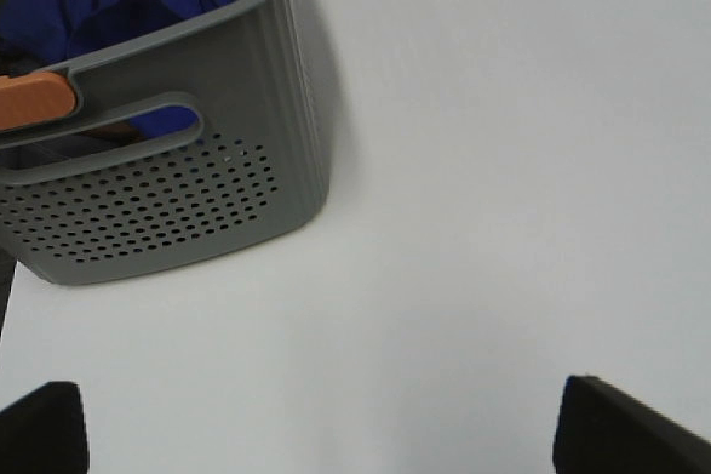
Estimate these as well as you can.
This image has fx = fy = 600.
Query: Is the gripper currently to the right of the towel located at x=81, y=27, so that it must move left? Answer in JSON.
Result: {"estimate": true}
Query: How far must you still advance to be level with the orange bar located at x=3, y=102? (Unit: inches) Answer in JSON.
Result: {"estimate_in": 7.5}
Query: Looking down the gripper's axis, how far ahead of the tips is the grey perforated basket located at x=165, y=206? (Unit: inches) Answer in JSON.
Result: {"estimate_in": 10.5}
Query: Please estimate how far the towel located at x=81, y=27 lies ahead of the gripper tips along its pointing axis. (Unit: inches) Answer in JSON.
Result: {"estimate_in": 15.2}
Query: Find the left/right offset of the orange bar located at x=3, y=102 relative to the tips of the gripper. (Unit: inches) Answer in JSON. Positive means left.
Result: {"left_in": 5.7}
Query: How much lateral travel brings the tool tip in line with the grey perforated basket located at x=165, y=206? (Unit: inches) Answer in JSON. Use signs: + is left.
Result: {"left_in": 3.7}
